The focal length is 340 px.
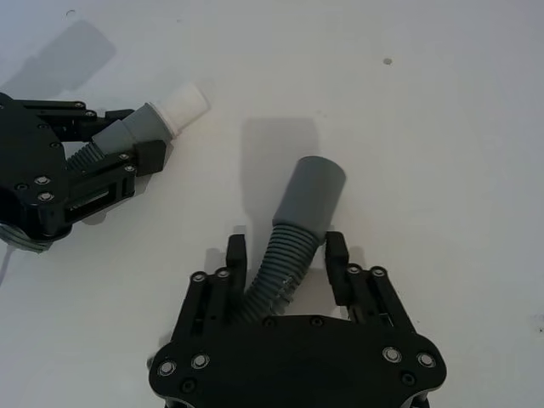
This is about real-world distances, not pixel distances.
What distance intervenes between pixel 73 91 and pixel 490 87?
0.239 metres

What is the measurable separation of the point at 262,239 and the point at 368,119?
84 millimetres

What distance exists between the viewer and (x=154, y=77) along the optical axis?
0.651ft

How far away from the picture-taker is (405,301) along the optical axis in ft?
0.477

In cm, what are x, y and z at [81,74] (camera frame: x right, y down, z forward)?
(-11.9, -8.1, 20.6)

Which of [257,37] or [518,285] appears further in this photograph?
[257,37]

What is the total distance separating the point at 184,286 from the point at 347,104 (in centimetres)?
12.6

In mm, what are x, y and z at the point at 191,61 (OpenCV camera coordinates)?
(-49, -86, 200)

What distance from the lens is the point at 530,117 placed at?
0.548 ft

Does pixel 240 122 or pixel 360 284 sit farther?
pixel 240 122

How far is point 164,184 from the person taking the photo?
176 millimetres

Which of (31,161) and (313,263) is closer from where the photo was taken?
(31,161)

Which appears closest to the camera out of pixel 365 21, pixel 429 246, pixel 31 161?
pixel 31 161

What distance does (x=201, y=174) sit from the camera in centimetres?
17.5

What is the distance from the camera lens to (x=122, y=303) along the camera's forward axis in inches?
6.22

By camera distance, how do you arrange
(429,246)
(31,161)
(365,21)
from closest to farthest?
(31,161) < (429,246) < (365,21)

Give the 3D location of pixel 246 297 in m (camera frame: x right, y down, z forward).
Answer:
(-0.012, 0.042, 0.147)

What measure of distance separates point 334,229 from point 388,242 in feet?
0.084

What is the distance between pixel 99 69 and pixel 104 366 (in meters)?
0.170

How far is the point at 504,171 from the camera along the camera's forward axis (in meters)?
0.160

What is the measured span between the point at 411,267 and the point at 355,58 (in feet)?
0.390

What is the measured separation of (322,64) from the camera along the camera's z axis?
0.190m

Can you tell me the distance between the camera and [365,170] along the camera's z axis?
167mm
